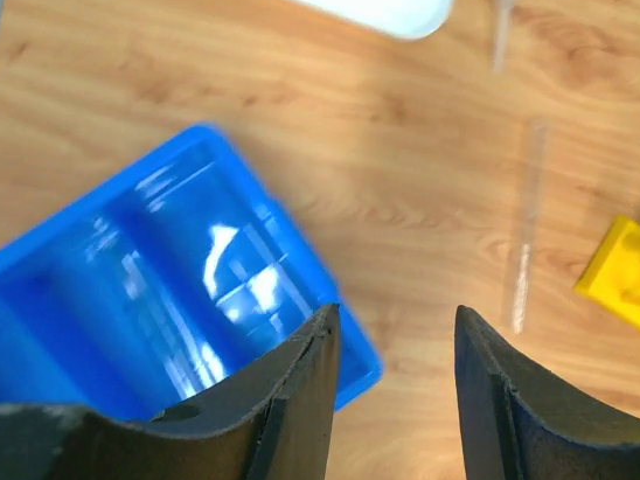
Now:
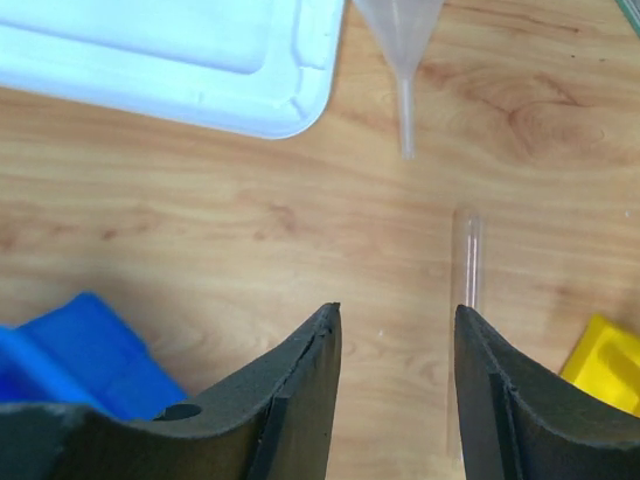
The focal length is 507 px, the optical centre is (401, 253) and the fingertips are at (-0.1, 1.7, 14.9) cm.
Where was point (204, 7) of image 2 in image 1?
out of view
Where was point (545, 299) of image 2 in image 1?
[584, 198]
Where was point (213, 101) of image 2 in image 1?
[357, 2]
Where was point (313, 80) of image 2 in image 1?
out of view
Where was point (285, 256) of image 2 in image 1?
[393, 138]
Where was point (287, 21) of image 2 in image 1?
out of view
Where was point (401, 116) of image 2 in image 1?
[496, 38]
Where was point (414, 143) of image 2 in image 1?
[503, 61]
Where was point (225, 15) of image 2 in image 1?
out of view
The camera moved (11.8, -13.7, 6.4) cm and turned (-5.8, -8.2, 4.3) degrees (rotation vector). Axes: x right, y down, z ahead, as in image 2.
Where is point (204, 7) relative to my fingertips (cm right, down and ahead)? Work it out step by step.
In image 1: out of view, so can't triangulate
Depth ≈ 29.5 cm
Right of the camera ≈ -11.6 cm
Down from the camera ≈ -14.5 cm
Offset = (right, down, depth) - fingertips = (-11.6, -14.5, 29.5) - (-0.1, 1.7, 14.9) = (-11.5, -16.2, 14.6) cm
If I closed now, would that point be between the fingertips? no
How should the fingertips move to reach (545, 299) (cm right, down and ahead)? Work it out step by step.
In image 1: (584, 198)
Lens distortion: small
Without the rotation = (584, 198) rotated by (5.8, 8.2, -4.3) degrees = (668, 122)
Shift in y = 122 - 299 = -177 px
Pixels from centre = 122 - 253 = -131 px
Depth = (focal length * move down - pixels from centre * move ahead) / shift = (507 * (-13.7) - (-131) * 6.4) / (-177) = (-6945.9 - (-838.4)) / (-177) = -6107.5 / (-177) = 34.5 cm
Right of the camera = (x - centre x) * depth / focal length = (545 - 401) * 34.5 / 507 = 9.8 cm
Down from the camera = (y - centre y) * depth / focal length = (299 - 253) * 34.5 / 507 = 3.1 cm
Offset = (right, down, depth) - fingertips = (9.8, 3.1, 34.5) - (-0.1, 1.7, 14.9) = (9.9, 1.4, 19.6) cm
If I closed now, would that point be between the fingertips? no
